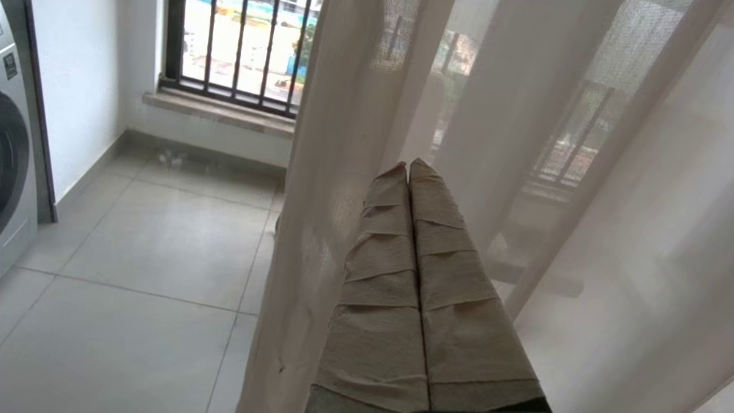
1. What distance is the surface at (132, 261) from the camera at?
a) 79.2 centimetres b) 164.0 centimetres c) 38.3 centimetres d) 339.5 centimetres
b)
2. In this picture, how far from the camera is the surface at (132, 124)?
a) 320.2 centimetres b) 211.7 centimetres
b)
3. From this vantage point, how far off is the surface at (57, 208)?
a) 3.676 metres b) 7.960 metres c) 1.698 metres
c)
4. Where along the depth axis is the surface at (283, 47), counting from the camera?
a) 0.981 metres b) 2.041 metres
b)
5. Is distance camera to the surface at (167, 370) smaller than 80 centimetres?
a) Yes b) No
b)
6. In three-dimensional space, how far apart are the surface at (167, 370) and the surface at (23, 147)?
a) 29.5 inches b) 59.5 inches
a)
